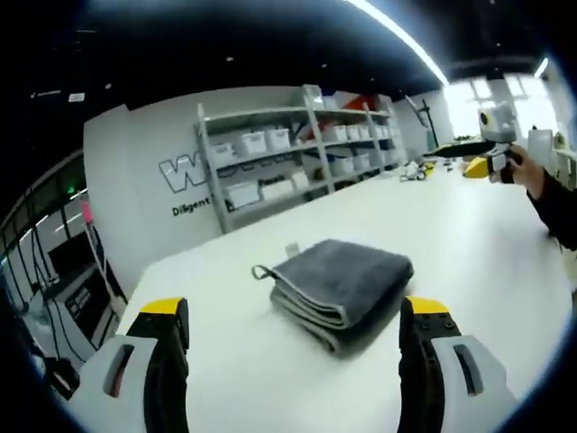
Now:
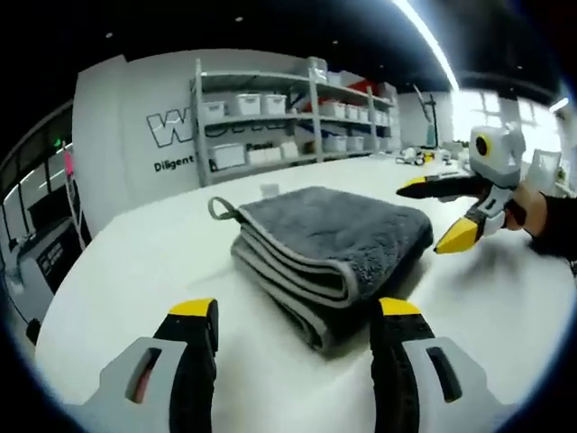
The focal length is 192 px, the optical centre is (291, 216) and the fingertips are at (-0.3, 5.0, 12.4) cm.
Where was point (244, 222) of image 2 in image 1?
[277, 278]
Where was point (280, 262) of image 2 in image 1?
[306, 304]
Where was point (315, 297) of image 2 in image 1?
[327, 324]
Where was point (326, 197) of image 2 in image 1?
[335, 250]
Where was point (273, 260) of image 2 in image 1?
[301, 303]
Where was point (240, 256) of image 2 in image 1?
[278, 301]
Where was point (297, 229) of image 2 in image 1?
[314, 280]
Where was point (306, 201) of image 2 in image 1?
[319, 256]
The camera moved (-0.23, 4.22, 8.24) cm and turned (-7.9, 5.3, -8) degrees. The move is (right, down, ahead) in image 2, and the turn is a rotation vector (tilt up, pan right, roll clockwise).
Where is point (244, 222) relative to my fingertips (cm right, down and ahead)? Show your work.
Match in image 1: (277, 278)
Lens distortion: too large to triangulate
Depth by eye ≈ 19.6 cm
Right of the camera = (x − centre x) × depth ÷ focal length = (244 − 291) × 19.6 ÷ 192 = -4.8 cm
Down from the camera = (y − centre y) × depth ÷ focal length = (222 − 216) × 19.6 ÷ 192 = 0.6 cm
From the fingertips = (right, down, depth) − fingertips = (-4.8, 0.6, 19.6) − (-0.3, 5.0, 12.4) = (-4.5, -4.4, 7.2) cm
Between the fingers? no
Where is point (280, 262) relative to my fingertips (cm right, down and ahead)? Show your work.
Match in image 1: (306, 304)
Lens distortion: too large to triangulate
Depth by eye ≈ 13.8 cm
Right of the camera = (x − centre x) × depth ÷ focal length = (280 − 291) × 13.8 ÷ 192 = -0.8 cm
Down from the camera = (y − centre y) × depth ÷ focal length = (262 − 216) × 13.8 ÷ 192 = 3.3 cm
From the fingertips = (right, down, depth) − fingertips = (-0.8, 3.3, 13.8) − (-0.3, 5.0, 12.4) = (-0.5, -1.7, 1.4) cm
Between the fingers? maybe
